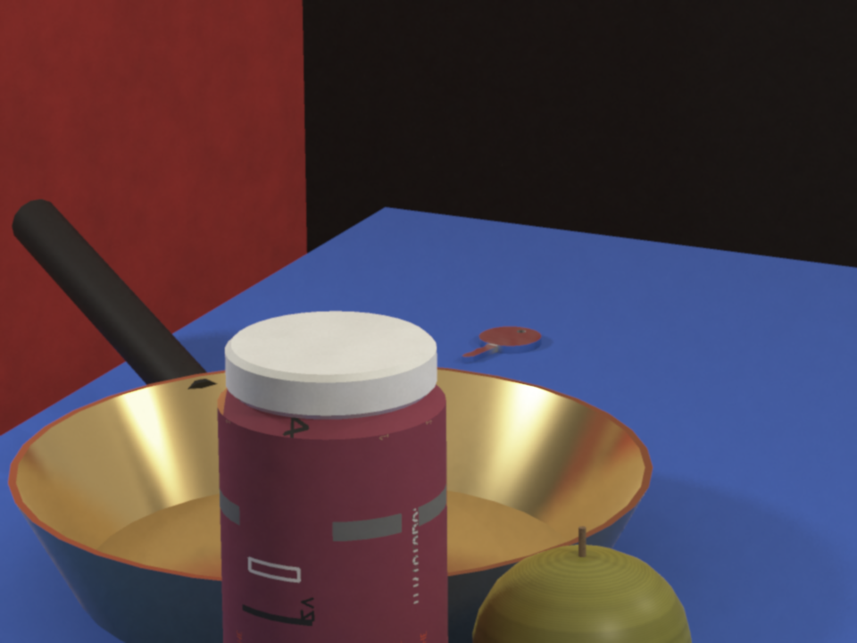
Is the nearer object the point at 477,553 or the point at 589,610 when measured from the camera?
the point at 589,610

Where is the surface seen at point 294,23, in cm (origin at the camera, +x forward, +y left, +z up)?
(259.4, 8.7, 19.4)

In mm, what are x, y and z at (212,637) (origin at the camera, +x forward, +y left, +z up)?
(1404, 76, -111)

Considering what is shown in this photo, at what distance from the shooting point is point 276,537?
1.274 m

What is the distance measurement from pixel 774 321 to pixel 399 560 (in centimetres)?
54.1

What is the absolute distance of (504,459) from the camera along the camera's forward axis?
1.568m

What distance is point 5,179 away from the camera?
2.287m

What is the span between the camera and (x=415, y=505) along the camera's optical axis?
4.195 feet

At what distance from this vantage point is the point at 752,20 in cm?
339.7

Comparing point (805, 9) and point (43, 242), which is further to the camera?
point (805, 9)

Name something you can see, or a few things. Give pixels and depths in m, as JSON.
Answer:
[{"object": "jar", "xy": [333, 482], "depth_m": 1.264}]

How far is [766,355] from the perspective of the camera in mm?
1745

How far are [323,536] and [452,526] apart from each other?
0.899 ft

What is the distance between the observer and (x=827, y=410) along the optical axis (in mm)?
1676

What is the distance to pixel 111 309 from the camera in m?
1.638

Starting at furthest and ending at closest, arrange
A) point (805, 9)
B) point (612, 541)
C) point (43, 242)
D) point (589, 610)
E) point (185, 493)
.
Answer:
point (805, 9), point (43, 242), point (185, 493), point (612, 541), point (589, 610)

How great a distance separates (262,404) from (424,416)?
53 mm

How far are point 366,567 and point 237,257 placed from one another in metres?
1.299
